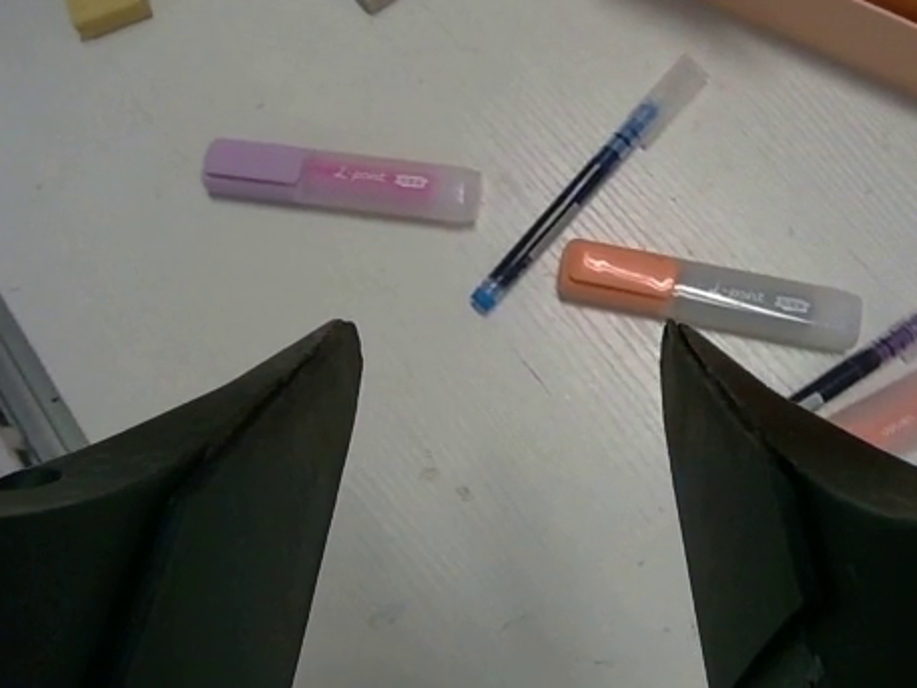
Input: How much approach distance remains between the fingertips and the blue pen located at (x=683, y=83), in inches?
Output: About 7.5 inches along the axis.
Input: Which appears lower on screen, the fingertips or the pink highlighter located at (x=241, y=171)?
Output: The fingertips are lower in the image.
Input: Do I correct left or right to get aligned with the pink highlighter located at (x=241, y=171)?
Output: Left, judging by the image.
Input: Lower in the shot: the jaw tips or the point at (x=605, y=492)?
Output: The point at (x=605, y=492) is lower in the shot.
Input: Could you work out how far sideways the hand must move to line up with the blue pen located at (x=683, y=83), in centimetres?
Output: Should be 6.6 centimetres right.
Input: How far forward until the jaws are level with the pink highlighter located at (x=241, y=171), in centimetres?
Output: Still 15.0 centimetres.
